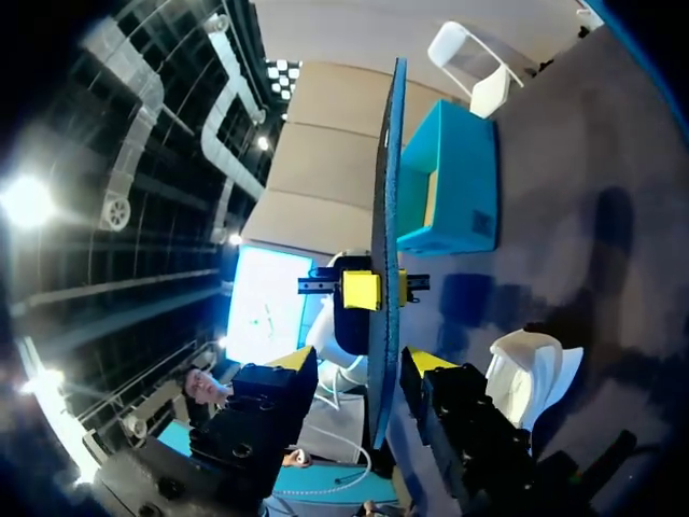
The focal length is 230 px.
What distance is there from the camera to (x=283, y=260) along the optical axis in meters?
1.82

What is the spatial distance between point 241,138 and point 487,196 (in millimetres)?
6239

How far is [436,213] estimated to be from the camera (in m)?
0.35

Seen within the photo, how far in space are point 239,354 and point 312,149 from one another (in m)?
2.15

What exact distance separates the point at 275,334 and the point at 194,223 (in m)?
4.23

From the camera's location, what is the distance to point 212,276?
515.7 cm

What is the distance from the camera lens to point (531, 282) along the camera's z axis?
0.27 meters

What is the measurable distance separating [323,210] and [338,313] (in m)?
2.05

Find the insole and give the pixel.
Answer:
(388, 163)

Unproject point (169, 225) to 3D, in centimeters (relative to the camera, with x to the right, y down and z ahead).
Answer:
(-396.0, -81.7, 343.1)

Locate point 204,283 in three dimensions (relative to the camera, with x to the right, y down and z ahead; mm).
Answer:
(-4031, 487, 4852)

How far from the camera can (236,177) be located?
505.7 centimetres

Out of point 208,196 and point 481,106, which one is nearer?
point 481,106

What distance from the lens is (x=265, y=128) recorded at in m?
5.08

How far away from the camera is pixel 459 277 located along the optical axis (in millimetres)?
480

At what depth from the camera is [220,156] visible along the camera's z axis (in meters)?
4.16

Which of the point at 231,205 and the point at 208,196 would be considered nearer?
the point at 208,196

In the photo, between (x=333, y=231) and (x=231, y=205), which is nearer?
(x=333, y=231)
